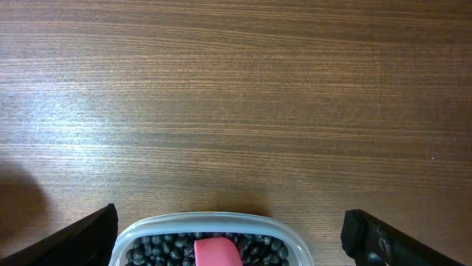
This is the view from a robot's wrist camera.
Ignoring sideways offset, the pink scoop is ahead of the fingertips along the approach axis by 59 millimeters.
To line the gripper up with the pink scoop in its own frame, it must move 93 millimeters down.
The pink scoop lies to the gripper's left.
